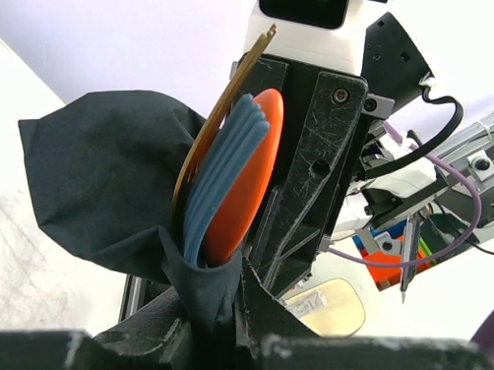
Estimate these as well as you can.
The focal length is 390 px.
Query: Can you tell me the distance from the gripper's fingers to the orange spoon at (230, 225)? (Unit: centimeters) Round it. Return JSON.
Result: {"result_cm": 6}
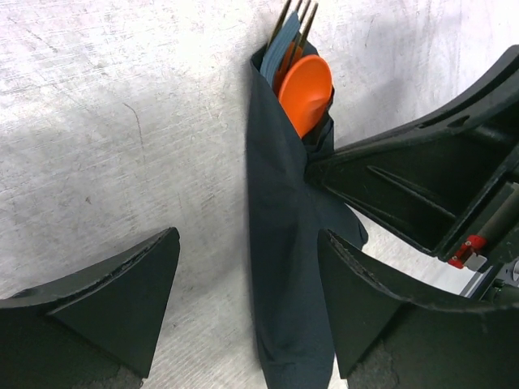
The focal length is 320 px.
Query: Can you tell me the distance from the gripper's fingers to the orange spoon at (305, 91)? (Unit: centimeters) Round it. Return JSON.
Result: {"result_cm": 9}
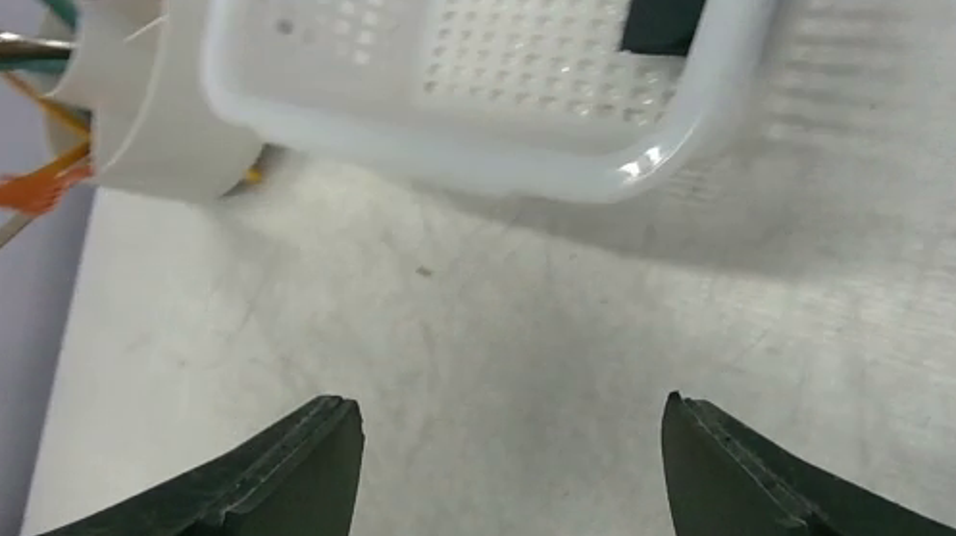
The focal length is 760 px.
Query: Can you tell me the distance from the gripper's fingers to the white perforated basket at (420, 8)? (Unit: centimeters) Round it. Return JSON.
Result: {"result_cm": 32}
